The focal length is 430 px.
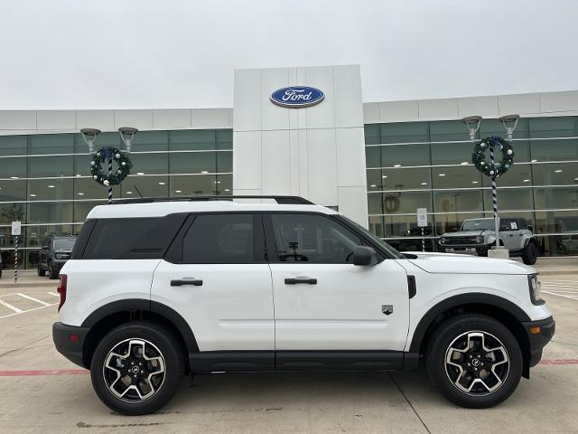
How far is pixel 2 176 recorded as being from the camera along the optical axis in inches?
938

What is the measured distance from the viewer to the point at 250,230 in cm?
408

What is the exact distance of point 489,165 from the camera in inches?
716

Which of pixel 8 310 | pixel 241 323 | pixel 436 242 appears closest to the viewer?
pixel 241 323

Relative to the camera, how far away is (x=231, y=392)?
4.41 meters

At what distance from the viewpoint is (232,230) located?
4.09 m

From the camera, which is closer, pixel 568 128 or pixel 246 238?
pixel 246 238

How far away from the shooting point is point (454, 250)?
17.4 meters

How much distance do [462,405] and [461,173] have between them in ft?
69.7

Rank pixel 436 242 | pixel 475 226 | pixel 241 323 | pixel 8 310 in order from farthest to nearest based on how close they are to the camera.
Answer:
pixel 436 242, pixel 475 226, pixel 8 310, pixel 241 323

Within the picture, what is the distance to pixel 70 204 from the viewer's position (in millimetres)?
23469

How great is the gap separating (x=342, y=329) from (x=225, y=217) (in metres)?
1.51

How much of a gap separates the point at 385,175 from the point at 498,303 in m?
20.0

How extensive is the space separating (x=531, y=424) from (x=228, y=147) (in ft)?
71.1

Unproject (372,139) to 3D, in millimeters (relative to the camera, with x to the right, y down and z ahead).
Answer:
(4585, -4238, 23609)

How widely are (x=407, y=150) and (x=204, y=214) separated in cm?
2094

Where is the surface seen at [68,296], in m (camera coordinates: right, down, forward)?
(-2.01, 0.72, 3.92)

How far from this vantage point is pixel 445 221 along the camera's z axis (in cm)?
2284

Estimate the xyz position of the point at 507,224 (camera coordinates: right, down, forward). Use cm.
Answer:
(900, 32, 1775)

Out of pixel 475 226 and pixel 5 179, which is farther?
pixel 5 179

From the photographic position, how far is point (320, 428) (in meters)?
3.53

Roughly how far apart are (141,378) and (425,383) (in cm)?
287

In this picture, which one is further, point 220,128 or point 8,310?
point 220,128
